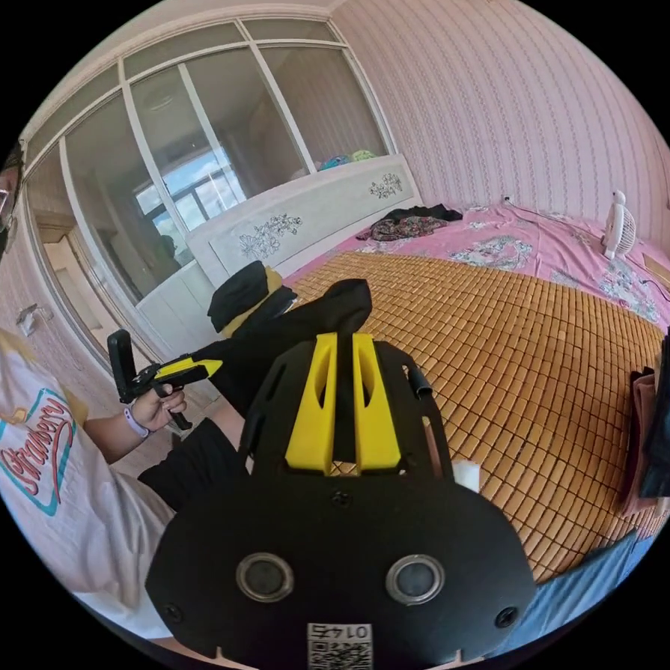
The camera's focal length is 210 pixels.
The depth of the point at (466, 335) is 452 mm.
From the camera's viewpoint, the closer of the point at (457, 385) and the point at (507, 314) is the point at (457, 385).
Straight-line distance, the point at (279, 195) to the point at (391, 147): 1237 mm.
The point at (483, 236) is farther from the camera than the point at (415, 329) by 273 mm.
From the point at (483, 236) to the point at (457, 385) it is 869 mm.
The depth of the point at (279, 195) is 1068 mm.
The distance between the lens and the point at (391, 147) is 1395 mm.
